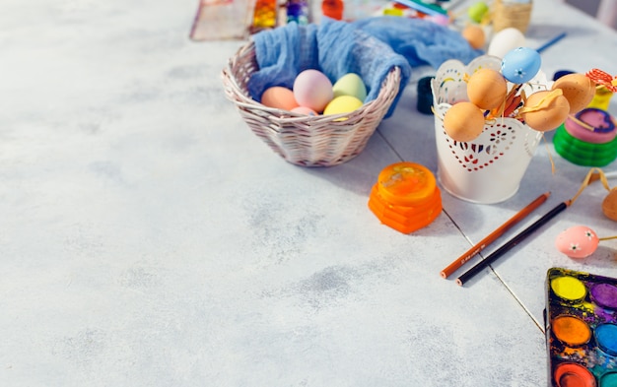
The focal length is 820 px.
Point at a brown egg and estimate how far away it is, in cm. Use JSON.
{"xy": [545, 110], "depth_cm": 78.9}
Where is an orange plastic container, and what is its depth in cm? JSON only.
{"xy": [405, 197], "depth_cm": 87.1}
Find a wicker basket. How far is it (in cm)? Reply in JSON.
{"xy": [307, 128], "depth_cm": 88.1}
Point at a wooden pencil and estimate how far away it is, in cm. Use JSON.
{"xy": [512, 242], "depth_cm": 86.4}
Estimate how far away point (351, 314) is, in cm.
80.9
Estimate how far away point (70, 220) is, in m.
0.926
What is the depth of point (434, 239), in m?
0.881
